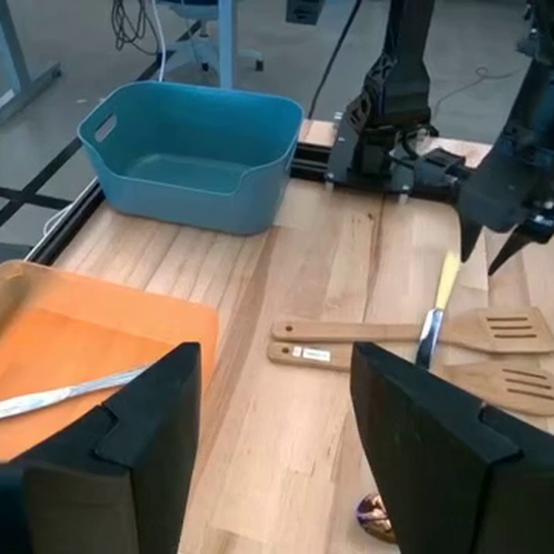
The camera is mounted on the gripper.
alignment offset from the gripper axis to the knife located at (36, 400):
8.0 in to the left, then 8.7 in down
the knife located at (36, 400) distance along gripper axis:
12.6 in
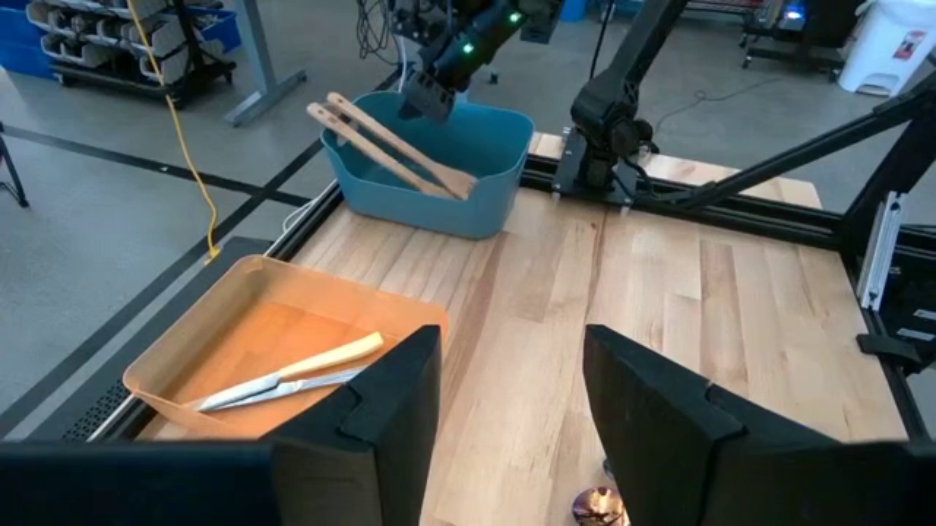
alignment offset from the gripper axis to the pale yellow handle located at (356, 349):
5.4 in to the left, then 7.9 in down
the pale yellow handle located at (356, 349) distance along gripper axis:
13.8 in
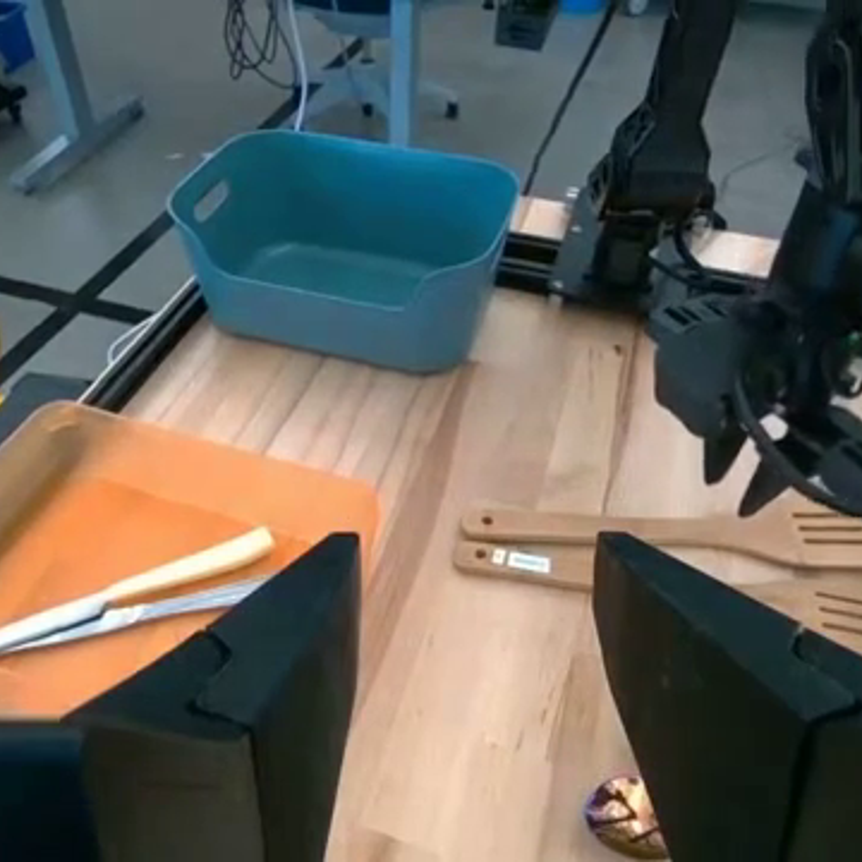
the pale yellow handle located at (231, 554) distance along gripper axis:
14.0 in
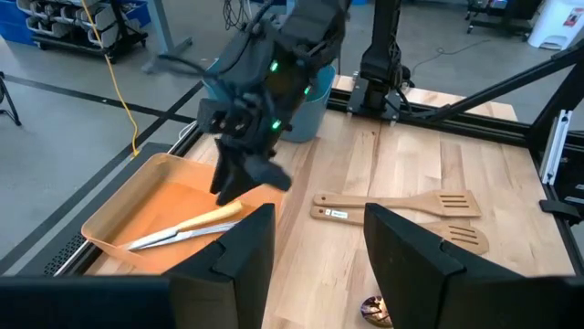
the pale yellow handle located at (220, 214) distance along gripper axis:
13.9 in
